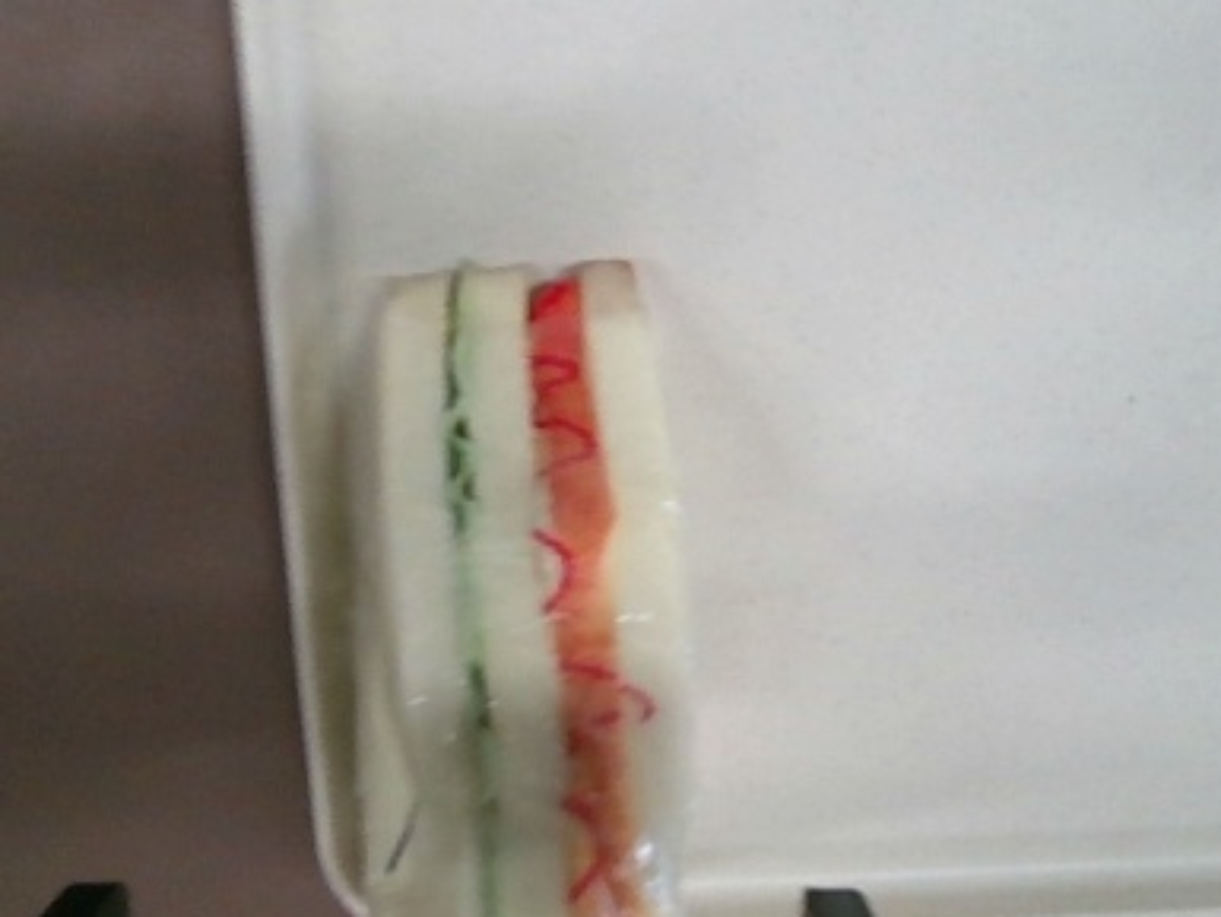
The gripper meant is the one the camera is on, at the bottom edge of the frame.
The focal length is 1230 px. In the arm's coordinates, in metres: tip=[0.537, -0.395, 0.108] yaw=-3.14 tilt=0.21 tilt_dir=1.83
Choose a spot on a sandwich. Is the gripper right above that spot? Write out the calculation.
Sandwich: at (521, 725)
Where the gripper would land: (476, 772)
Offset right in the picture ≈ 0.007 m
Offset up in the picture ≈ 0.004 m
Picture right, in the arm's axes = (cos(yaw), sin(yaw)) = (cos(-3.14), sin(-3.14)) = (-1.000, -0.002)
Picture up, in the arm's axes = (-sin(yaw), cos(yaw)) = (0.002, -1.000)
Move = offset right × picture right + offset up × picture up = 0.007 × (-1.000, -0.002) + 0.004 × (0.002, -1.000) = (-0.007, -0.004) m
Target = tip + move = (0.537, -0.395) + (-0.007, -0.004) = (0.530, -0.399) m
Length of the move = √((-0.007)² + (-0.004)²) = 0.008 m
Lined up (within 0.02 m)? 0.008 < 0.02, so yes
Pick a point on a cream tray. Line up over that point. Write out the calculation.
Cream tray: at (1067, 217)
Where the gripper would land: (476, 772)
Offset right in the picture ≈ 0.118 m
Offset up in the picture ≈ 0.075 m
Picture right, in the arm's axes = (cos(yaw), sin(yaw)) = (cos(-3.14), sin(-3.14)) = (-1.000, -0.002)
Picture up, in the arm's axes = (-sin(yaw), cos(yaw)) = (0.002, -1.000)
Move = offset right × picture right + offset up × picture up = 0.118 × (-1.000, -0.002) + 0.075 × (0.002, -1.000) = (-0.118, -0.075) m
Target = tip + move = (0.537, -0.395) + (-0.118, -0.075) = (0.419, -0.470) m
Length of the move = √((-0.118)² + (-0.075)²) = 0.140 m
Lined up already (within 0.02 m)? 0.140 ≥ 0.02, so no
